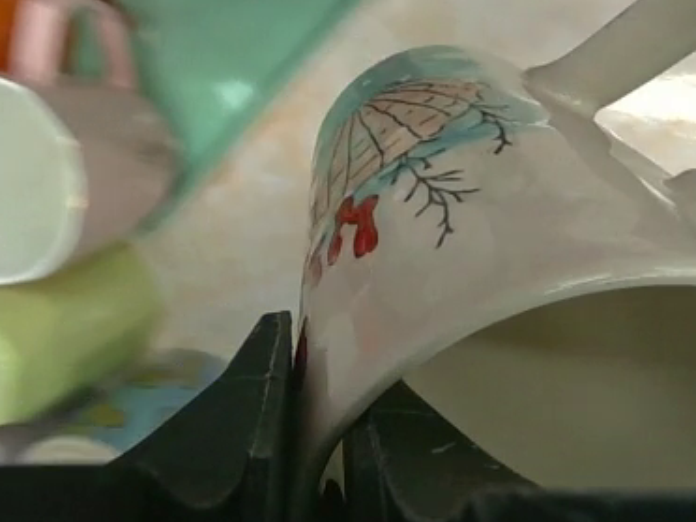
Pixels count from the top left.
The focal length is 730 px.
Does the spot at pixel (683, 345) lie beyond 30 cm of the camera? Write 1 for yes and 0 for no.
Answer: 0
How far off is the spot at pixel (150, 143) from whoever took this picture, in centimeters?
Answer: It's 33.1 cm away.
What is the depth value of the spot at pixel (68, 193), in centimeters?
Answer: Its depth is about 27.3 cm.
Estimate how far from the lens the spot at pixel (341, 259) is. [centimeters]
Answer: Maybe 11.9 cm.
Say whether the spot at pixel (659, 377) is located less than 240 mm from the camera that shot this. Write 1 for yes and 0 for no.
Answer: 1
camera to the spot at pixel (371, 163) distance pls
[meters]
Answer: 0.136 m, roughly.
